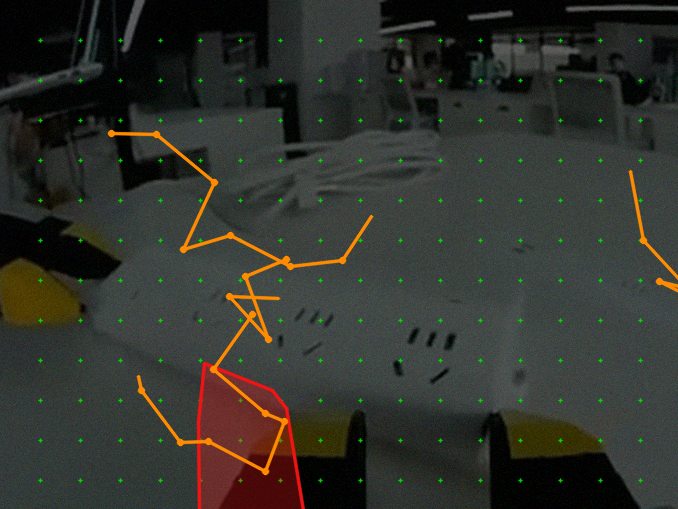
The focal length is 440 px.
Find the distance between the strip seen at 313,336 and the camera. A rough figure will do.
About 0.16 meters

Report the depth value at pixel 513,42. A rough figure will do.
About 4.53 meters

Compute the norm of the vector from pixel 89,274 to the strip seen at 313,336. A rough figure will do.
About 0.15 meters

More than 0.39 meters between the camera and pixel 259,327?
No

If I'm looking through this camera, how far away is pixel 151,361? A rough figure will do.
About 0.20 meters

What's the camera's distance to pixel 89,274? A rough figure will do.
About 0.23 meters

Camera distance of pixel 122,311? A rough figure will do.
About 0.20 meters

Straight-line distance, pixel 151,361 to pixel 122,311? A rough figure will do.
About 0.03 meters

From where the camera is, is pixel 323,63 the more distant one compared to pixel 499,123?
Yes

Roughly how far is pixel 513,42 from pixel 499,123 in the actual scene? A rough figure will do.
About 2.81 meters

